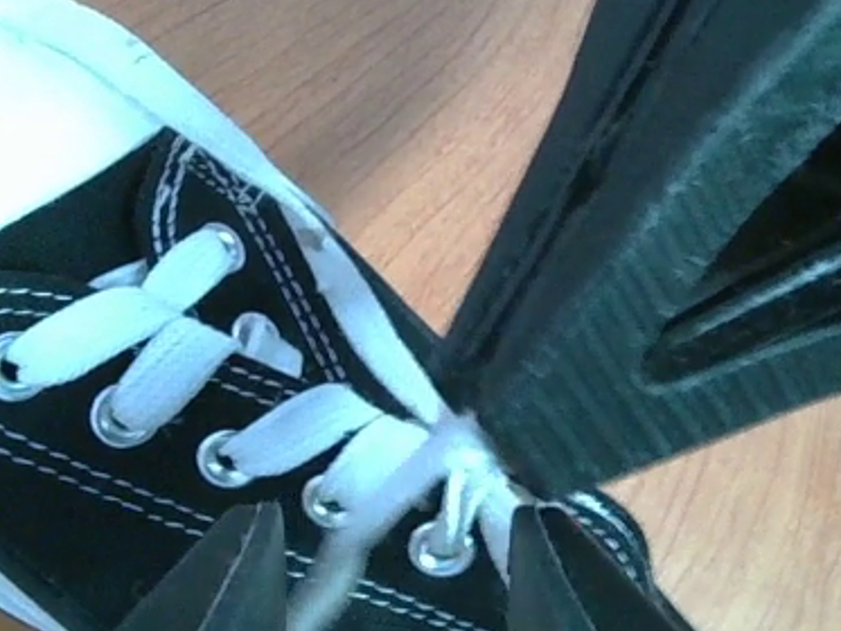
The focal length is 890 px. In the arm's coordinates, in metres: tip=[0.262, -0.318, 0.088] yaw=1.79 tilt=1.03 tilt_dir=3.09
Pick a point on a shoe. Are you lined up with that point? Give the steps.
Shoe: at (43, 307)
Where the gripper would land if lowered vertically: (282, 615)
Offset right in the image: about -0.041 m
Offset up in the image: about 0.038 m
Image right, in the arm's axes = (cos(yaw), sin(yaw)) = (cos(1.79), sin(1.79)) = (-0.217, 0.976)
Image up, in the arm's axes = (-sin(yaw), cos(yaw)) = (-0.976, -0.217)
Move = offset right * image right + offset up * image up = -0.041 * (-0.217, 0.976) + 0.038 * (-0.976, -0.217) = (-0.028, -0.048) m
New position = tip + move = (0.262, -0.318) + (-0.028, -0.048) = (0.234, -0.366) m
Distance to move = sqrt((-0.028)^2 + (-0.048)^2) = 0.056 m
Lined up (within 0.02 m)? 0.056 >= 0.02, so no
